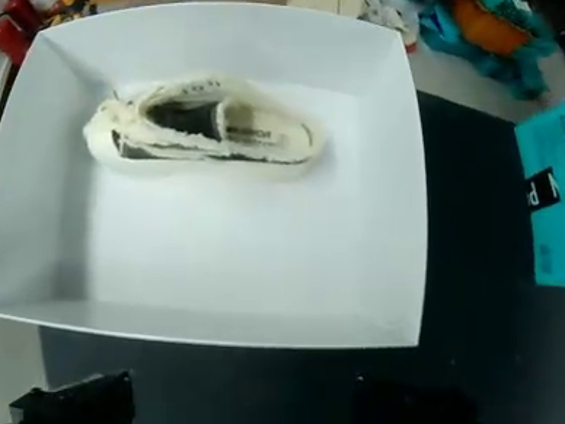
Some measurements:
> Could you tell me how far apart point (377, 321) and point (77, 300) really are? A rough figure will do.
The direct distance between point (377, 321) and point (77, 300) works out to 33 cm.
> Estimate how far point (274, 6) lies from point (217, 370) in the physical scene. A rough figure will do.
distance from point (217, 370) to point (274, 6) is roughly 38 cm
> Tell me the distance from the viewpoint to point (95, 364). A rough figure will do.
Relative to the camera, point (95, 364) sits at a depth of 29 cm.
